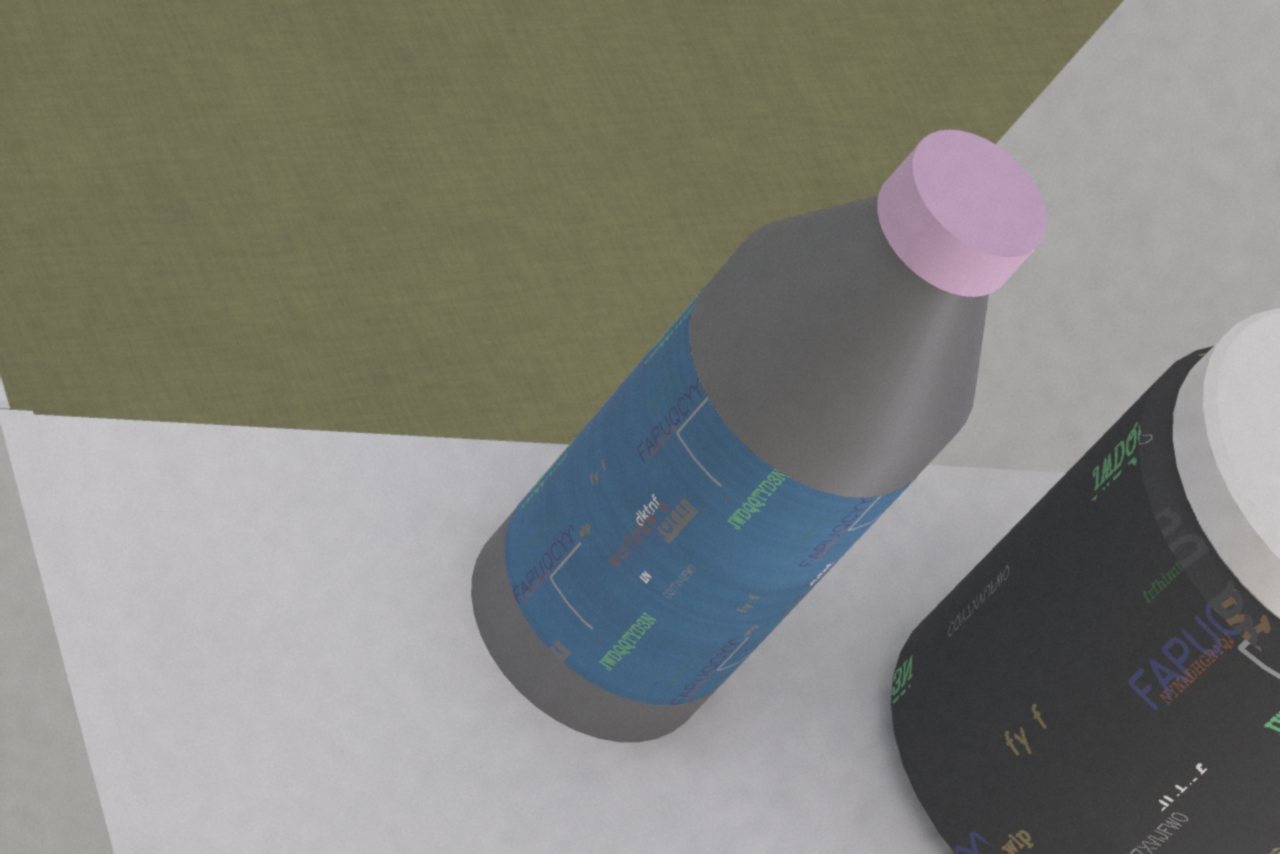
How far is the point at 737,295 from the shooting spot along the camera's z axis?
104.3cm

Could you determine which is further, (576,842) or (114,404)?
(114,404)

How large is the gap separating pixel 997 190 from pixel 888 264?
25 millimetres

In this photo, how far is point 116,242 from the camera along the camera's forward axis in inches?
80.35

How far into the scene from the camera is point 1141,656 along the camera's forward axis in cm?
108.6

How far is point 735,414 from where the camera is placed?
104.4 centimetres

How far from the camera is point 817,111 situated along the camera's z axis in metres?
2.291

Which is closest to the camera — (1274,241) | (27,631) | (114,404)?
(27,631)

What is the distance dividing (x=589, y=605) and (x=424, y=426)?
98.3cm

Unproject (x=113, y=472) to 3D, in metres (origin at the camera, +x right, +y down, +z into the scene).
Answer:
(-0.106, 0.009, 1.088)

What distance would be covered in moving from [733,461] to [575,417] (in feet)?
3.484

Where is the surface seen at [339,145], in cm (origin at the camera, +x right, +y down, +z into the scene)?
(-11.9, -11.2, 213.2)

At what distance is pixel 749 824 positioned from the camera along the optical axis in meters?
1.120

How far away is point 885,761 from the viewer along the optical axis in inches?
45.28

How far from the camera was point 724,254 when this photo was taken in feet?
7.248

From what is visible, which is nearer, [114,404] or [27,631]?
[27,631]

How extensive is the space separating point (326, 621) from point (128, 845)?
0.080 m

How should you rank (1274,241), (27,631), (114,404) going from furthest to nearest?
1. (114,404)
2. (1274,241)
3. (27,631)

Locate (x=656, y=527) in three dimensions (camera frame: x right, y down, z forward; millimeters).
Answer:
(3, 20, 1068)

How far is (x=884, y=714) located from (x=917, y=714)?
19mm

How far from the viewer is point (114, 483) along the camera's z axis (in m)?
1.086

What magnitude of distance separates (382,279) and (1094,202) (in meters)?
0.645
